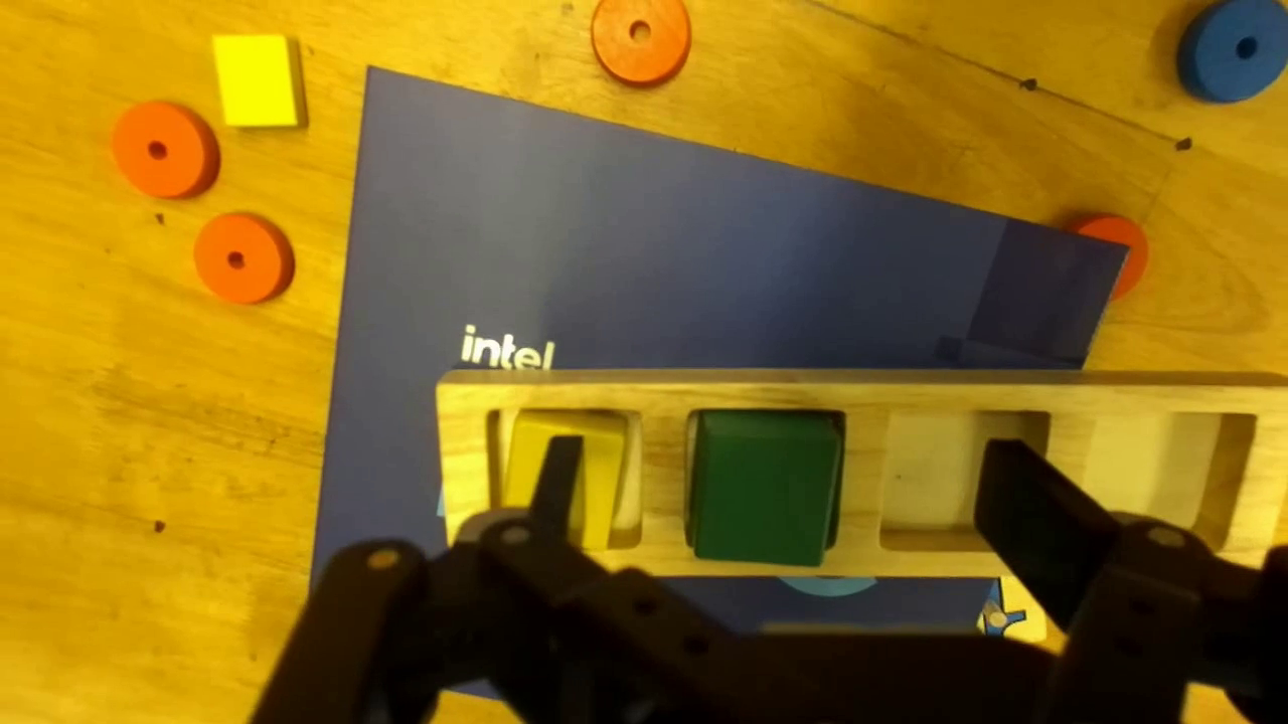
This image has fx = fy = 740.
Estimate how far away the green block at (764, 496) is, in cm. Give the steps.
True size ≈ 3.8 cm
Edge pixels: (762, 562), (768, 410)
Size in the image = sqrt((768 - 762)^2 + (562 - 410)^2) = 152 px
Distance = focal length * true size / size in the image = 740 * 3.8 / 152 = 18.5 cm
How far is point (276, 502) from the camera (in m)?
0.340
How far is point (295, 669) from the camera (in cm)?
8.6
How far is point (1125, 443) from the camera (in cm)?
19.3
